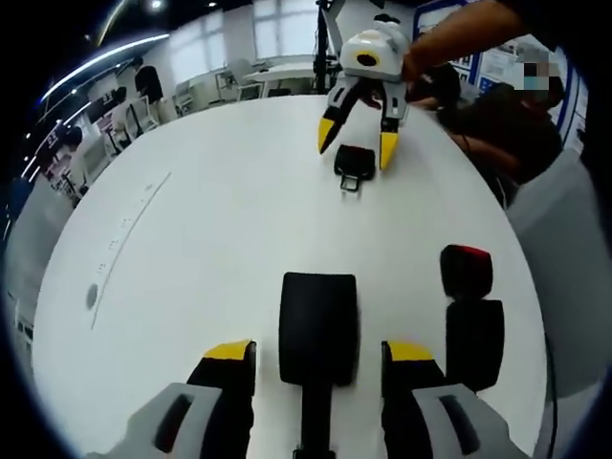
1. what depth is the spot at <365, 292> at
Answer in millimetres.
162 millimetres
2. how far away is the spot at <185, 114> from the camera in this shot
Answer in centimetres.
250.1 centimetres
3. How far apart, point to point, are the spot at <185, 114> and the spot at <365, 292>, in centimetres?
405.2 centimetres
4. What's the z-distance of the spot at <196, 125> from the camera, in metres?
0.465 metres
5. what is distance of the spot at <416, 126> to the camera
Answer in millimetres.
400 millimetres
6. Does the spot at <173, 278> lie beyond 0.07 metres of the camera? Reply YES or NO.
YES
